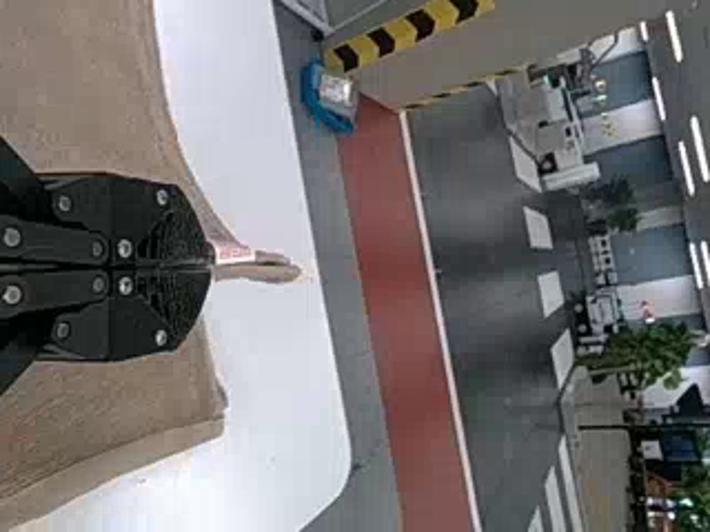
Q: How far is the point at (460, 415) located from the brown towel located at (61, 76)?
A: approx. 3.15 meters
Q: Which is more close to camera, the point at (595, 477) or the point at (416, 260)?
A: the point at (416, 260)
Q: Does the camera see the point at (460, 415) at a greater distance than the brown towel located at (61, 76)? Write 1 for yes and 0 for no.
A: 1
